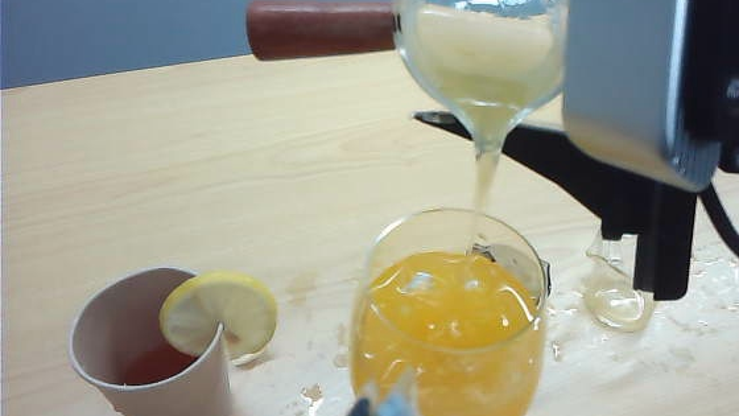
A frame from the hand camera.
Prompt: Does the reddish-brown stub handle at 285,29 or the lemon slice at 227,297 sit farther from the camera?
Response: lemon slice

